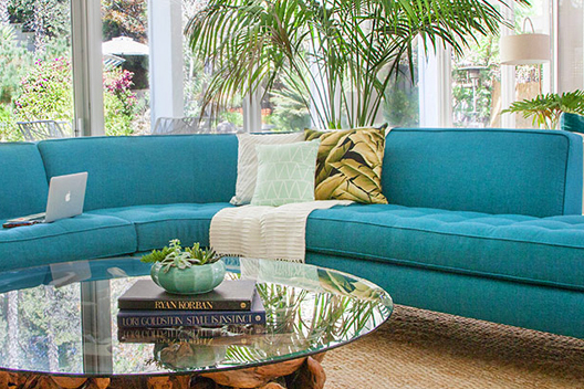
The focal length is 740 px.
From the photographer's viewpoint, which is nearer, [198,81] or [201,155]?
[201,155]

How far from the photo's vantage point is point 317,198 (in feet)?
10.9

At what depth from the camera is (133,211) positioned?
3288 millimetres

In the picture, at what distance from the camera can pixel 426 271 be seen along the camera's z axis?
103 inches

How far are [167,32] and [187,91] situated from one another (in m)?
0.39

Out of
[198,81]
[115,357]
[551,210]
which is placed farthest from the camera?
[198,81]

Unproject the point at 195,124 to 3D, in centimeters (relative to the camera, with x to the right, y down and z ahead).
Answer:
(-61, -45, 466)

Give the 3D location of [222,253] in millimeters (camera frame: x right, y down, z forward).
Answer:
(-291, 246, 3098)

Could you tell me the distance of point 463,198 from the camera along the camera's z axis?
3.16 metres

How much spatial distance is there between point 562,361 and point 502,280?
35 centimetres

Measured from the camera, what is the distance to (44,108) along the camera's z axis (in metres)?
3.96

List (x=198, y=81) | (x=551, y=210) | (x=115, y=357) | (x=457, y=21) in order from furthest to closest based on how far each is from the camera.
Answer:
(x=198, y=81)
(x=457, y=21)
(x=551, y=210)
(x=115, y=357)

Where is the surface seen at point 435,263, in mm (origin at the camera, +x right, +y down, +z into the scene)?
(468, 227, 2577)

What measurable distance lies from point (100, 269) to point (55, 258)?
639 mm

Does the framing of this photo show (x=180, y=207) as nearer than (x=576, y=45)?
Yes

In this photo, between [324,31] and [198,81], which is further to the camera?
[198,81]

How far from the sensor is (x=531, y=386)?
2.32m

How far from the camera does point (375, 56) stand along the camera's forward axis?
3.85 m

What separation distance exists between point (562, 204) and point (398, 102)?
3351 millimetres

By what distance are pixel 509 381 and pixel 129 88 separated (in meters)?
2.79

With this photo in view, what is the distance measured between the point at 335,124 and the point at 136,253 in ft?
4.83

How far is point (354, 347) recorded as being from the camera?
2.67 meters

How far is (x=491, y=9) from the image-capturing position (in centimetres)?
358
